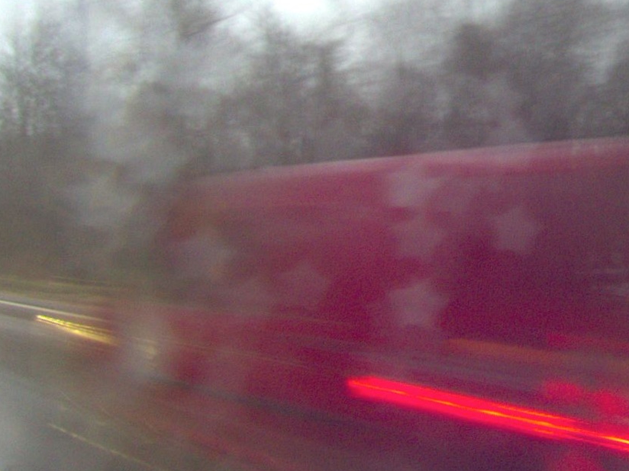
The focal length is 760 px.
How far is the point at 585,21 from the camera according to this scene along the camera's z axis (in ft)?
7.28

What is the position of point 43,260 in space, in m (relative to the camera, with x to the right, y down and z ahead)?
(-9.60, 0.82, 30.39)

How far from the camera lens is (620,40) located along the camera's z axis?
2216 mm

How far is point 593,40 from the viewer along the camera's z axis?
7.25ft

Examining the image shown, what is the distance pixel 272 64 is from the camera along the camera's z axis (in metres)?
35.9

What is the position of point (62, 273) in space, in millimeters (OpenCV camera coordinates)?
(-8501, 1265, 28896)

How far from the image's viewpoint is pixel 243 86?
3210cm

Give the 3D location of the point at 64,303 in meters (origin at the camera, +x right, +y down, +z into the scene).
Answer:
(-4.75, 1.27, 16.29)

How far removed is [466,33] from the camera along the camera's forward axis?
7.75 ft

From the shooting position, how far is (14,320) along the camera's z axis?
13004mm

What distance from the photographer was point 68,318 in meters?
13.3

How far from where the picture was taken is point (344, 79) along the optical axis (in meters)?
30.8
